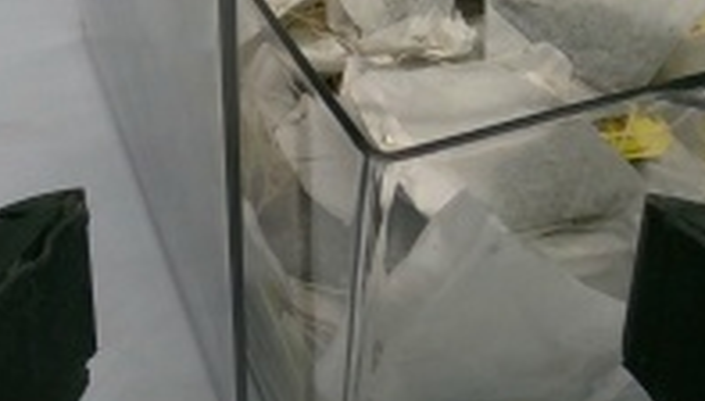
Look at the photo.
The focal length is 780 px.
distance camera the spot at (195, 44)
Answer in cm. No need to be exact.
9
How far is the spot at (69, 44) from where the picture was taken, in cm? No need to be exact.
28
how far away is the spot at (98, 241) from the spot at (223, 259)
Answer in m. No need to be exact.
0.11
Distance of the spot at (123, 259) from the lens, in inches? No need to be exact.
8
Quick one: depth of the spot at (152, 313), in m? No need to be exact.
0.19
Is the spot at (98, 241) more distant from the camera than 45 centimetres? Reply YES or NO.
NO.
